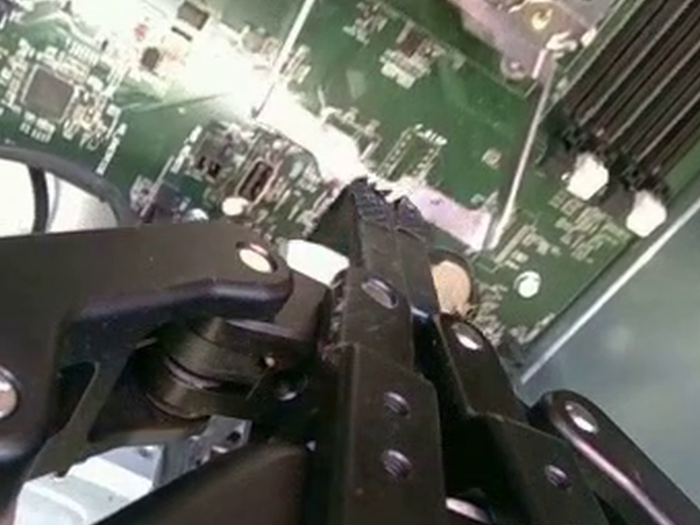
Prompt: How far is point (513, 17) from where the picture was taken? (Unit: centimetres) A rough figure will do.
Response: 20

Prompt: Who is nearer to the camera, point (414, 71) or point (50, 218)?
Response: point (414, 71)

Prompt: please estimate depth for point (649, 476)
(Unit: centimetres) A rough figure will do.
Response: 11

